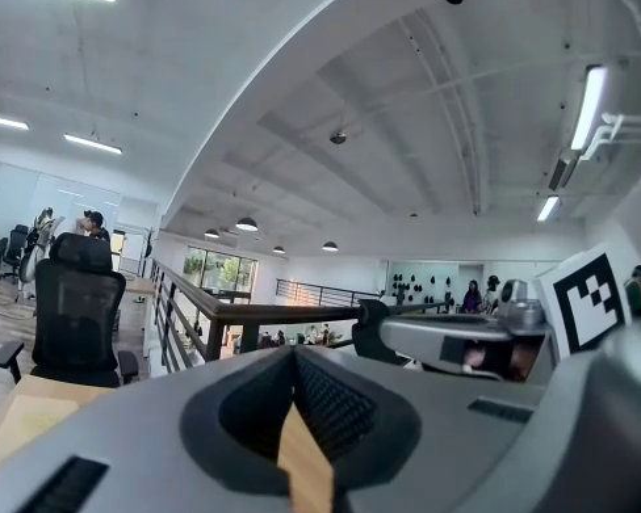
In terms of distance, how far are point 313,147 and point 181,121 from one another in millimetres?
2641

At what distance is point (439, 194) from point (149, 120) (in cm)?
681.1

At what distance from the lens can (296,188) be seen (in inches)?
205.05

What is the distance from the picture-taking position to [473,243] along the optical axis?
16.377ft

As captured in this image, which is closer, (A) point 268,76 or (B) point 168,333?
(A) point 268,76

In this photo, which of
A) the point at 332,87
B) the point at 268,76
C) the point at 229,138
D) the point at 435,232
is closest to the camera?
the point at 268,76

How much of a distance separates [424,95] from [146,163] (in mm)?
5751

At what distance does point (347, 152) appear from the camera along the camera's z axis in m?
3.683

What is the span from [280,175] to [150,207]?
335.4cm

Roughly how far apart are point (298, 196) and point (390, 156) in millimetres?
2646

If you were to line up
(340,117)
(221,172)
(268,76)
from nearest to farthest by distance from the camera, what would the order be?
(268,76) → (340,117) → (221,172)

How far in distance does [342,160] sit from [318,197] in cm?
192.7

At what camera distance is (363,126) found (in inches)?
113.86

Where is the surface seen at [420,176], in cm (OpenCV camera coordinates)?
(228.1, -175.3, 409.7)

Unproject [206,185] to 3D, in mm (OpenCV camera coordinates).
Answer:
(-3213, -2051, 4874)

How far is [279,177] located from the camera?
4791 millimetres

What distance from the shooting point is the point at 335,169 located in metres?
4.253

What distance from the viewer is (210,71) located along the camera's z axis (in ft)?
5.952

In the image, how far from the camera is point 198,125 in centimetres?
288.7

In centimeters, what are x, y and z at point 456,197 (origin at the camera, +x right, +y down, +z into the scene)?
(359.2, -149.4, 467.7)

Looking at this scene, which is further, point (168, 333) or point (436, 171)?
point (436, 171)

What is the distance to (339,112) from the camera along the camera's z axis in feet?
8.721

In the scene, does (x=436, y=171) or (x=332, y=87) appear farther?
(x=436, y=171)
